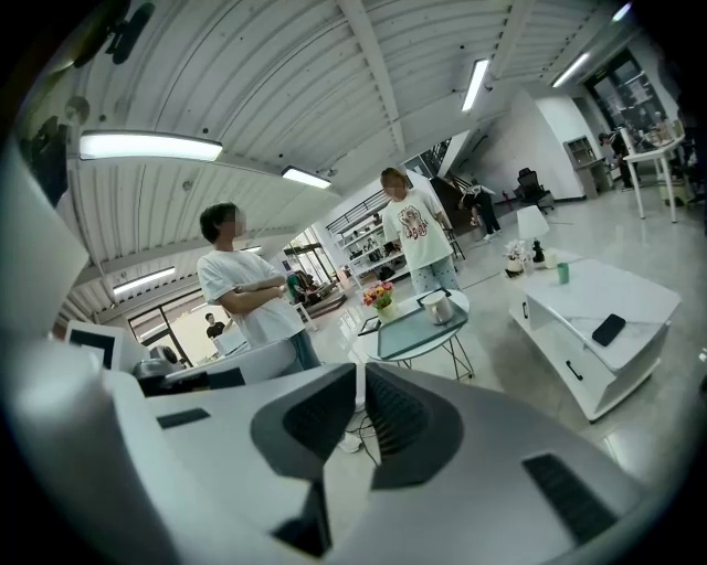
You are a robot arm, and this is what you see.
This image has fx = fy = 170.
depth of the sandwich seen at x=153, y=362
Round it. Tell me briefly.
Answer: This image doesn't seem to have a sandwich in it.
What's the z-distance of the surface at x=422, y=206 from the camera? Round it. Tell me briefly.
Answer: Maybe 1.2 meters.
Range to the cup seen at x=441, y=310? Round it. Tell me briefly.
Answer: 0.5 meters or so.
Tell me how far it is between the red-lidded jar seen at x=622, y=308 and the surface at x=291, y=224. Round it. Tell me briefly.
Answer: I don't see a red-lidded jar.
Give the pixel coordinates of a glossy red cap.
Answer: I don't see a glossy red cap.
